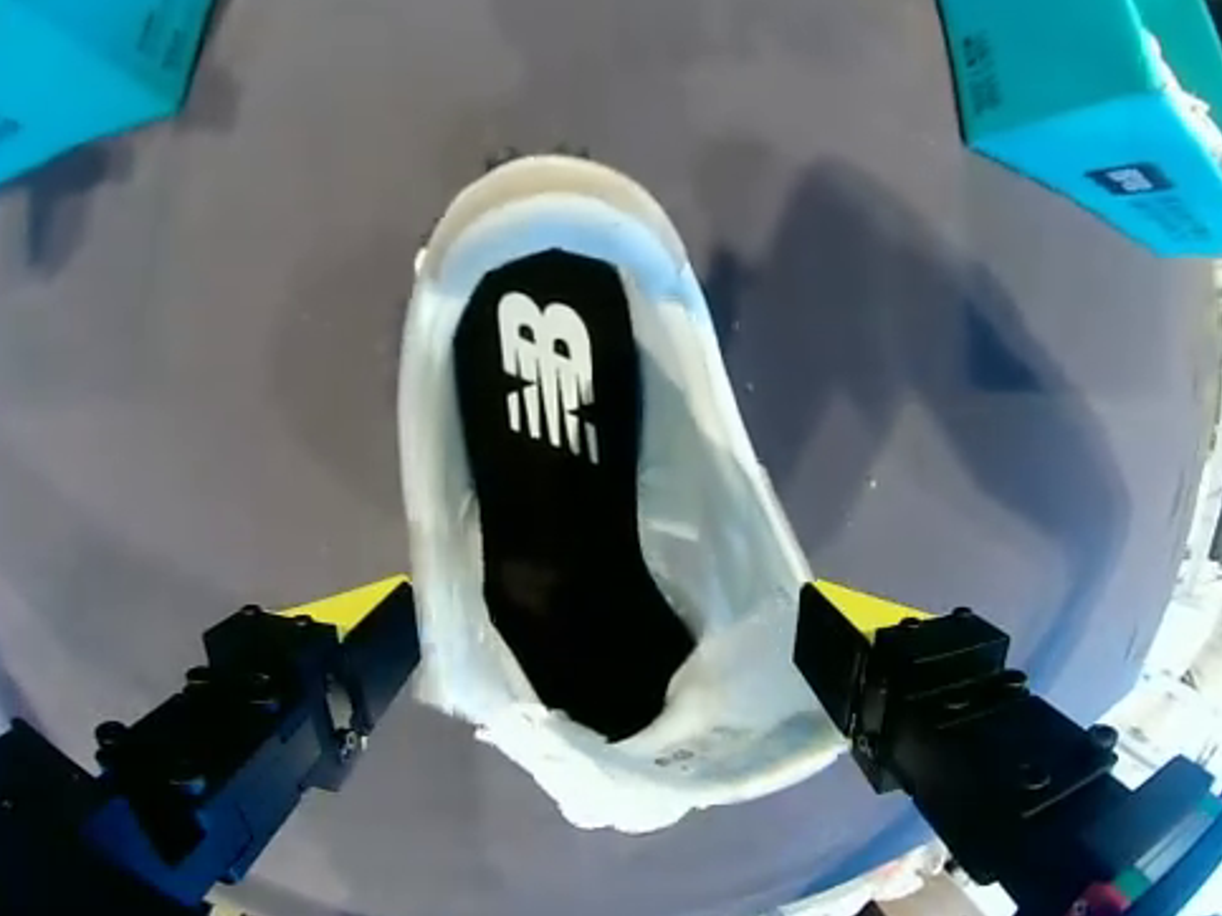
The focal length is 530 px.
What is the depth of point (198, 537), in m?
0.193
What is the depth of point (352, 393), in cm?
20.0
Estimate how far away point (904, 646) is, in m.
0.069
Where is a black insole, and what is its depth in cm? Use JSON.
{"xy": [550, 368], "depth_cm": 17.2}
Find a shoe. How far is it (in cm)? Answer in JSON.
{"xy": [611, 570], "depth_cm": 18.9}
